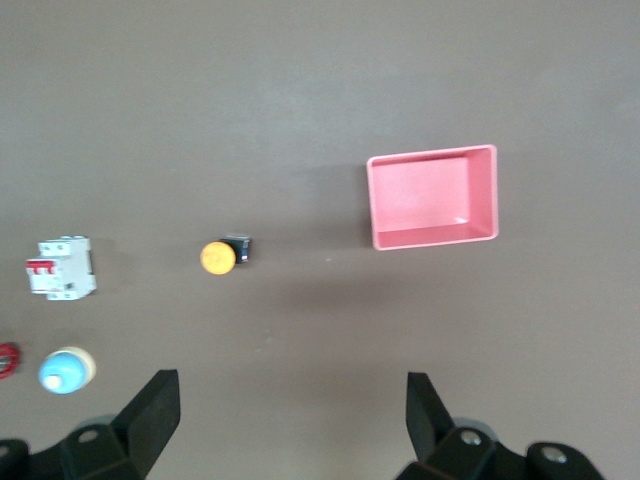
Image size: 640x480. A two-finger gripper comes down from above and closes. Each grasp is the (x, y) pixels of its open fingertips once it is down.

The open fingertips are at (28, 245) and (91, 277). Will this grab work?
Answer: Yes

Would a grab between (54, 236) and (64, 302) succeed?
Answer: Yes

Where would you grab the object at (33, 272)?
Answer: [[50, 236], [70, 302]]

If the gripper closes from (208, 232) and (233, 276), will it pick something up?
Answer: Yes

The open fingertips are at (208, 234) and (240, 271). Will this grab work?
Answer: Yes

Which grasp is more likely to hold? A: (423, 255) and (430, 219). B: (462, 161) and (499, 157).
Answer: A

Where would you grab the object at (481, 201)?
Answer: [[441, 221], [445, 250]]

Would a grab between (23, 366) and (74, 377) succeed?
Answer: No

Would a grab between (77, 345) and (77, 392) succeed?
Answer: Yes

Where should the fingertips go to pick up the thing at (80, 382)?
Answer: [[50, 346], [90, 389]]

